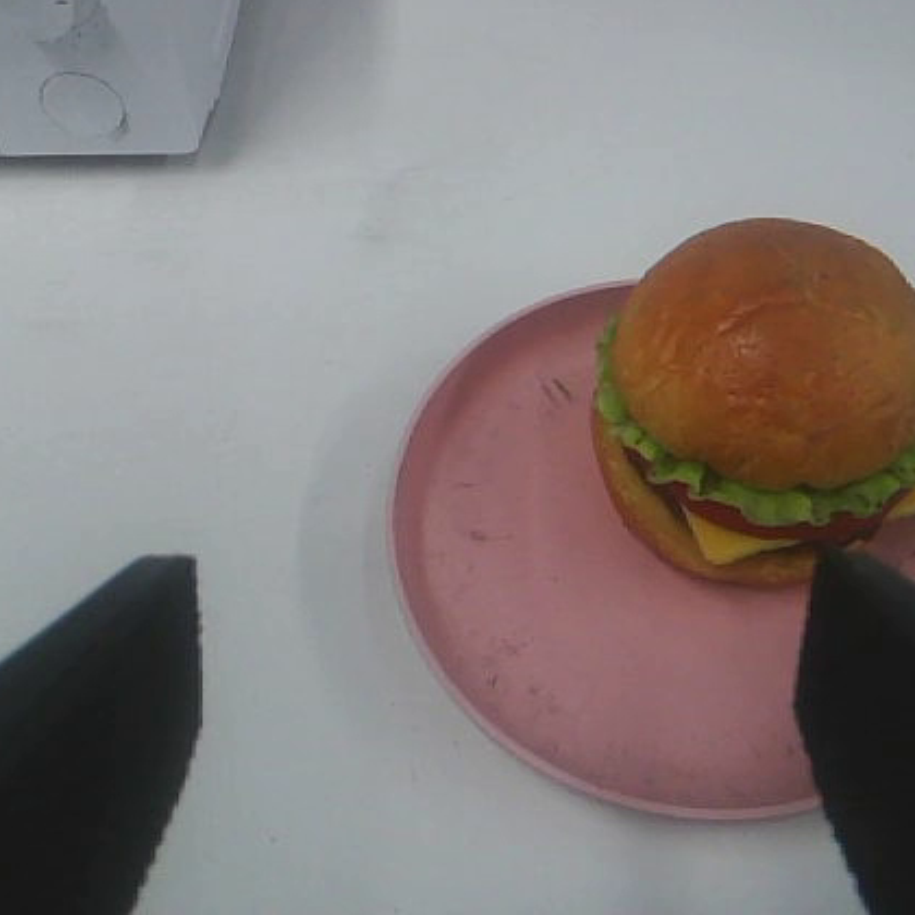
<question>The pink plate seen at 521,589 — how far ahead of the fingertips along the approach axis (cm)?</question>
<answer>22.8</answer>
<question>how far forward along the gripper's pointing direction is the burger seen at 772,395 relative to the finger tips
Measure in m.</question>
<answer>0.195</answer>
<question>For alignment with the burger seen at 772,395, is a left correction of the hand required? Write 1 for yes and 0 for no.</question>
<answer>0</answer>
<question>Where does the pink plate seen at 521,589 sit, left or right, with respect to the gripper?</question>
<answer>right</answer>
